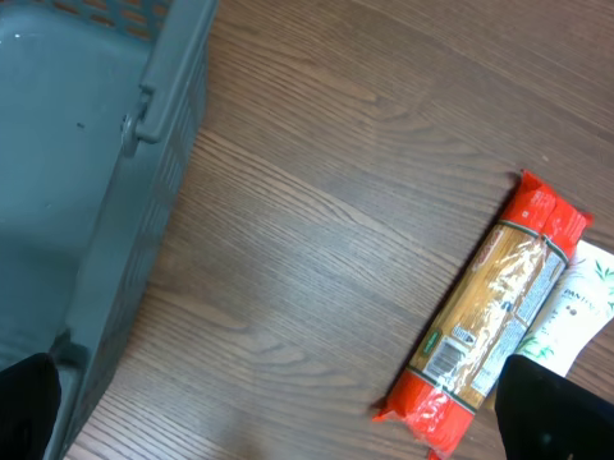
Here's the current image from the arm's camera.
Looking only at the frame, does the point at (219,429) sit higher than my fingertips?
no
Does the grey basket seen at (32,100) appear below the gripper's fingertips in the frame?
no
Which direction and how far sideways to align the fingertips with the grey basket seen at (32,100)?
9.5 inches to the left
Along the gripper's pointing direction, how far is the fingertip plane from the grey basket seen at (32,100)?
around 14.2 inches
